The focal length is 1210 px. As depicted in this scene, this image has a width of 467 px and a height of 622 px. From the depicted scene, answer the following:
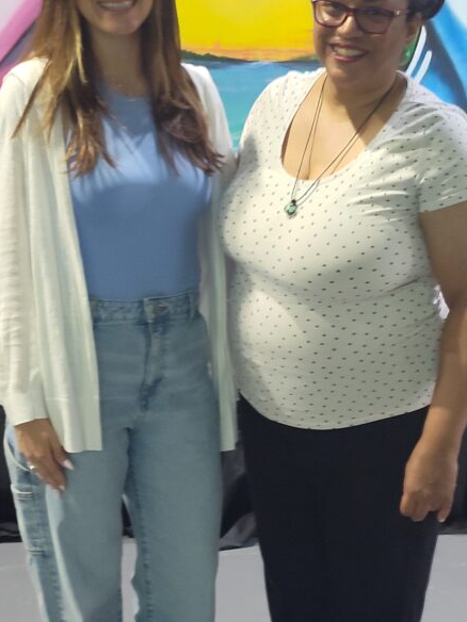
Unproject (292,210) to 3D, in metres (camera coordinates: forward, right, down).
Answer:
(1.44, 0.07, -0.12)

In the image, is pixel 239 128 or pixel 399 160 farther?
pixel 239 128

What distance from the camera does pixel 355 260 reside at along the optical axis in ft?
4.61

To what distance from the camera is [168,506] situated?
5.34ft

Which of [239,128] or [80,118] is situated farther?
[239,128]

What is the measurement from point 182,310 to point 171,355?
59 millimetres

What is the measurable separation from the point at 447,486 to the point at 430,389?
0.41ft

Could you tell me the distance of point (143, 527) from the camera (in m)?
1.66

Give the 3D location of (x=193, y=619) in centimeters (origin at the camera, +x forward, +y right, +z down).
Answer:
(169, -6, 44)

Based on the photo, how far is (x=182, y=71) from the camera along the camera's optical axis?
1577 millimetres

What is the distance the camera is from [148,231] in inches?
59.7

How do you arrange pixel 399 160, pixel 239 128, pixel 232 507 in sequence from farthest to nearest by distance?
1. pixel 239 128
2. pixel 232 507
3. pixel 399 160

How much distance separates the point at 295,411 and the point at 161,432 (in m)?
0.19

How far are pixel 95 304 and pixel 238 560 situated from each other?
1.28m

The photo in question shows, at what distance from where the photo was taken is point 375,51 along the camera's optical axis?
4.66 feet

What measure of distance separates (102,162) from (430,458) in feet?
1.76

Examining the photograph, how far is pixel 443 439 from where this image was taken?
57.8 inches

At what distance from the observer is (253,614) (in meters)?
2.38

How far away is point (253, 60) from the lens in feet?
14.5

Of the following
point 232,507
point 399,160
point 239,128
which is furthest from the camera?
point 239,128

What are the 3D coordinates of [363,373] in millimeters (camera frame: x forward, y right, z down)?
(1474, 158, 76)

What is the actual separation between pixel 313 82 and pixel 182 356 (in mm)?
388

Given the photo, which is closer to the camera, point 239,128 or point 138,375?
point 138,375
